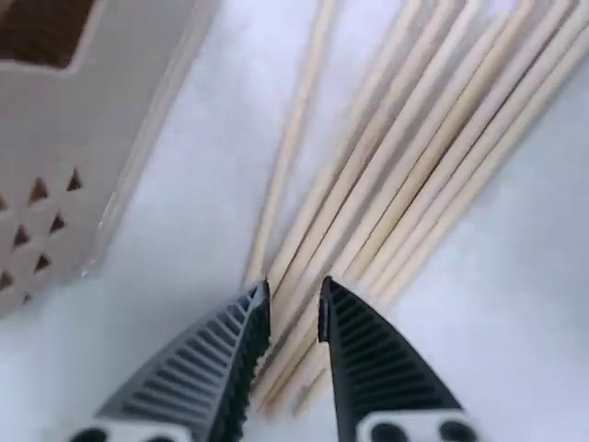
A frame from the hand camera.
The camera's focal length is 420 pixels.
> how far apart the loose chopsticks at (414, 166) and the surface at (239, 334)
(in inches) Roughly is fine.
3 in
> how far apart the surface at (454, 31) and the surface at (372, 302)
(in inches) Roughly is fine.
4 in
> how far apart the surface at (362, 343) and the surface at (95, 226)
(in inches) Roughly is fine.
5 in
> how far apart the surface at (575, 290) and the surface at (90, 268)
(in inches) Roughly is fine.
8 in
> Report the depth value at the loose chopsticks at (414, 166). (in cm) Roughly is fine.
15 cm
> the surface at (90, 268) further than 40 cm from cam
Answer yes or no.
No
